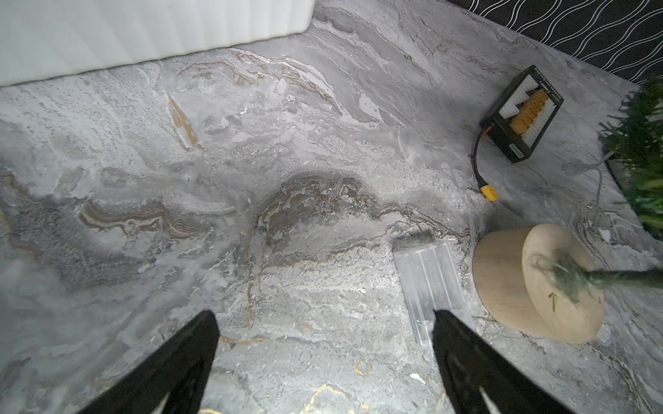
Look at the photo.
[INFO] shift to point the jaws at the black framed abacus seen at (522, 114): right by 0.249 m, up by 0.041 m
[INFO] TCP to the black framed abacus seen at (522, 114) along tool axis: 0.244 m
